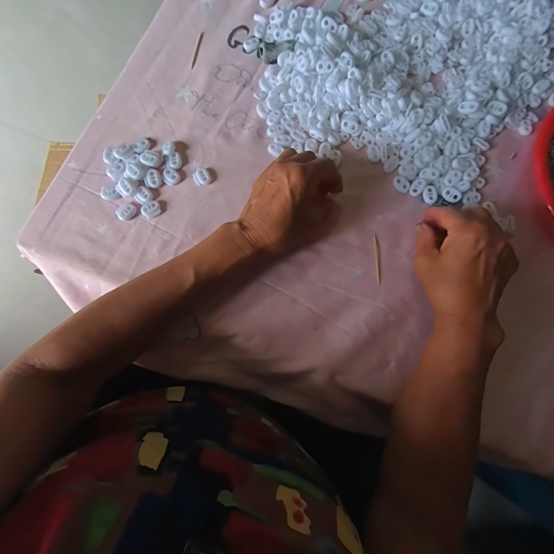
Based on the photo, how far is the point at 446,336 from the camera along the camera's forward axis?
0.271 m

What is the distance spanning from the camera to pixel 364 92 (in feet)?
1.157

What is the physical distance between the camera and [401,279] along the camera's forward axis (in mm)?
329

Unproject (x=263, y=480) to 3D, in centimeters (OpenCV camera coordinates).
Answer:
(-1.0, 15.5, 21.5)

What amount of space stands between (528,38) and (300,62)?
305mm

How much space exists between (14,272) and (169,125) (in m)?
1.575

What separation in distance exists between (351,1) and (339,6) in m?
0.019

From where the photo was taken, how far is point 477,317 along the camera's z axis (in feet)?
0.852

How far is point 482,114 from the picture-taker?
14.20 inches

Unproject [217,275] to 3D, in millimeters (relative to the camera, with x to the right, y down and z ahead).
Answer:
(-57, -1, 275)

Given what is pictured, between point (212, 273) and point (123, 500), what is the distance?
6.87 inches

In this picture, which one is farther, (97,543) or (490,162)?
(490,162)

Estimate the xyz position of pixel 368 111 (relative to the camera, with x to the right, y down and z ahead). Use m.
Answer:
(0.116, -0.208, 0.363)

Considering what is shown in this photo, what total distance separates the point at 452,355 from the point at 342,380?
0.109 m

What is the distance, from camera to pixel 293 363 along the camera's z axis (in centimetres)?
31.0

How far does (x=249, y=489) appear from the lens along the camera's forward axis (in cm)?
20.4

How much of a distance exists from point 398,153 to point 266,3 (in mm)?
289

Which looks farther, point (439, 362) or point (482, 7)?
point (482, 7)

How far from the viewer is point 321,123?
1.198 ft

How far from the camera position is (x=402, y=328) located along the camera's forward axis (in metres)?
0.318

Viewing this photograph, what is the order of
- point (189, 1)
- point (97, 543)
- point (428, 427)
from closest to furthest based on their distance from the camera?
point (97, 543) < point (428, 427) < point (189, 1)

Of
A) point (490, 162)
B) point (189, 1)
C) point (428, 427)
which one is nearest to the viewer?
point (428, 427)

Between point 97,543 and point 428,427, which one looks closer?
point 97,543
